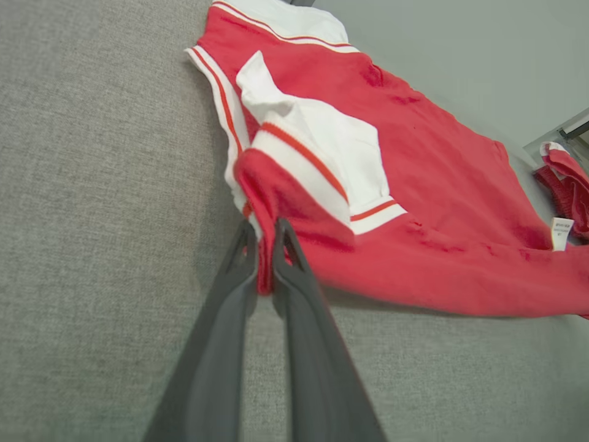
1. When you look at this picture and think about how far things are from the camera, which would you say is nearer, the red cloth at x=415, y=202 or the point at x=579, y=141?
red cloth at x=415, y=202
2. Give the depth of the point at x=507, y=209 relative to the camera. Answer in centimetres.
33.4
3. does the point at x=409, y=379 exceed 30 cm in distance from the camera
True or false?
false
4. In three-dimensional space, how far apart are the red cloth at x=415, y=202 and the point at x=507, y=209 (centimetres)?
15.2
5. From this vantage point, how far off is the point at x=428, y=291 (centimetres)?
20.2
6. From the camera's point of view, is the point at x=178, y=183 or the point at x=82, y=179 farther away?
point at x=178, y=183
7. How far does the point at x=178, y=183 sit from the point at x=409, y=379 (centimetres)?
17.0
